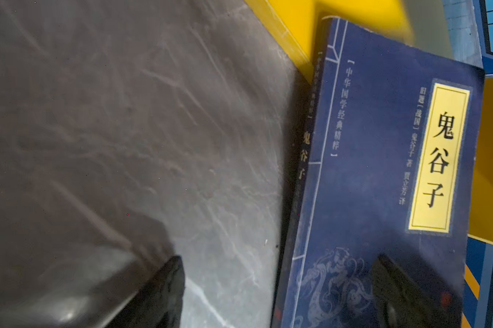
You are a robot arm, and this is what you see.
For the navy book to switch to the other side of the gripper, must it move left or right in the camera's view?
left
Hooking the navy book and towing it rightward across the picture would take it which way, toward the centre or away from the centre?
away from the centre
